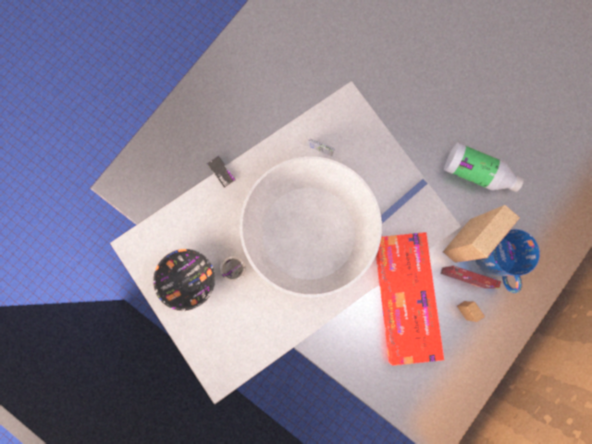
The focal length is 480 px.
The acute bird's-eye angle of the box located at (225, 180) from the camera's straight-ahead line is 36 degrees.
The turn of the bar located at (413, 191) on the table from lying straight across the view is 41 degrees.
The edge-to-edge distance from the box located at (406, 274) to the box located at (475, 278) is 0.027 m.
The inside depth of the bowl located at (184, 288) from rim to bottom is 0.047 m.
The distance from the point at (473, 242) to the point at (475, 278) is 0.117 m.
